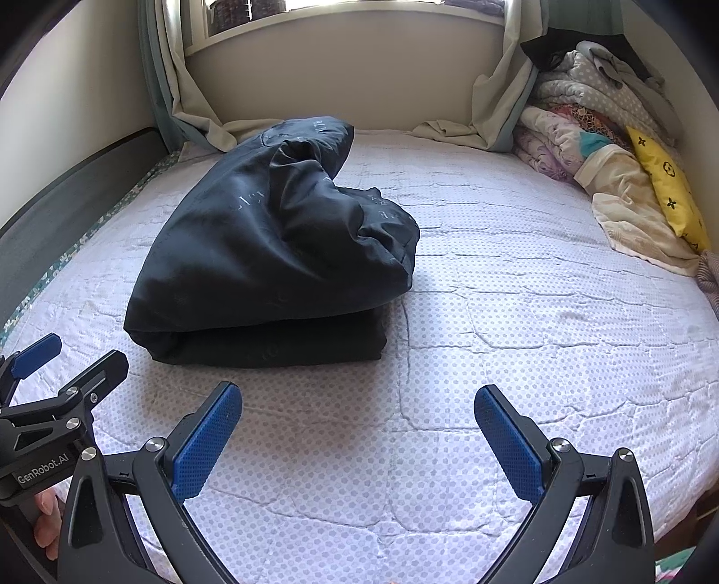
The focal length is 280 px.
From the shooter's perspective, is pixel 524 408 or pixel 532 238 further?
pixel 532 238

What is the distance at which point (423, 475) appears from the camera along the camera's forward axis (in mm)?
147

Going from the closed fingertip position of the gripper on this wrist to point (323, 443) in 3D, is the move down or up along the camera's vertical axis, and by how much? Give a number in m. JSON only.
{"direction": "down", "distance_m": 0.053}

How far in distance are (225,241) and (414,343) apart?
15.9 centimetres

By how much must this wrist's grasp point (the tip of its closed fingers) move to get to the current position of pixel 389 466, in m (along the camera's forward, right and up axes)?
(0.024, 0.021, -0.064)

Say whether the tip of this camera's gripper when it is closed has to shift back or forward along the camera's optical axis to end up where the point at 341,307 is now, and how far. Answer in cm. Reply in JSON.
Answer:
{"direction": "forward", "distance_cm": 3.6}

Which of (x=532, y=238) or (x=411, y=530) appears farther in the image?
(x=532, y=238)

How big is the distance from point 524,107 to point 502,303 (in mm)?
522

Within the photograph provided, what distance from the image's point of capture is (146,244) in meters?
0.393

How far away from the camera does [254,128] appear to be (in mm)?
747

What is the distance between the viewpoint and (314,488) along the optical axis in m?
0.146

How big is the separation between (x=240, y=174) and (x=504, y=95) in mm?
621

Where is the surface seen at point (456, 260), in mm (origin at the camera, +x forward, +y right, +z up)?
(288, 111, 51)

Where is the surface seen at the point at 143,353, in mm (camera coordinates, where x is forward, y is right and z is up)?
(223, -220, -48)

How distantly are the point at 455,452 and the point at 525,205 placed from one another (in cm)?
41.0

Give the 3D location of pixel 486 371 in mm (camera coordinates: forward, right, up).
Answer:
(193, 101, -49)

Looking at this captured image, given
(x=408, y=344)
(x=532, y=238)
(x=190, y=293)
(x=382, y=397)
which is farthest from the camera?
(x=532, y=238)

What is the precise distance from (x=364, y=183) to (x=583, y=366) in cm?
42.8

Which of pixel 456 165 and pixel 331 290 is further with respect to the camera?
pixel 456 165

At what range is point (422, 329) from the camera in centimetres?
22.6

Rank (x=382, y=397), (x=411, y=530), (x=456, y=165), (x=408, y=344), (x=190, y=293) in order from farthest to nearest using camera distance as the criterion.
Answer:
(x=456, y=165), (x=408, y=344), (x=382, y=397), (x=190, y=293), (x=411, y=530)

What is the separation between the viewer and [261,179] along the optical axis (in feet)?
0.567

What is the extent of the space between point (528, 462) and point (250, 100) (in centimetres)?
117.5

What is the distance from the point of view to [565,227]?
0.330 metres

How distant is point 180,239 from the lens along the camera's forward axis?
0.171m

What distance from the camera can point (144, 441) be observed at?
160mm

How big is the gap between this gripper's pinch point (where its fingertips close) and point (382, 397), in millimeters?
67
